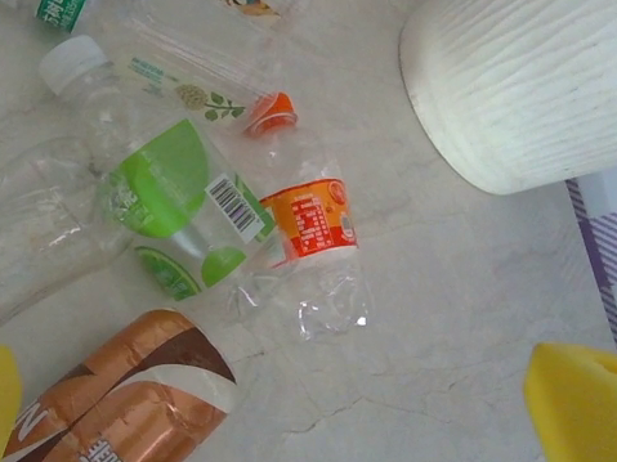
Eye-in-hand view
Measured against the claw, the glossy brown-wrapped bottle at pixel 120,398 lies left.
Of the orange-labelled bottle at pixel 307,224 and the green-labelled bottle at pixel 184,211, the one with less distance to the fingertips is the green-labelled bottle.
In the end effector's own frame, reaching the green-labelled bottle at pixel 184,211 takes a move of 4 centimetres to the left, 4 centimetres down and 14 centimetres forward.
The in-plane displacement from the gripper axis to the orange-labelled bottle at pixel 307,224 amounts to 2 centimetres to the right and 8 centimetres down.
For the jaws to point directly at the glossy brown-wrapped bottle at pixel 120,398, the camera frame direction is down.
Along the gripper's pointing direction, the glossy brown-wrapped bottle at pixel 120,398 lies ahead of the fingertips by 7 centimetres.
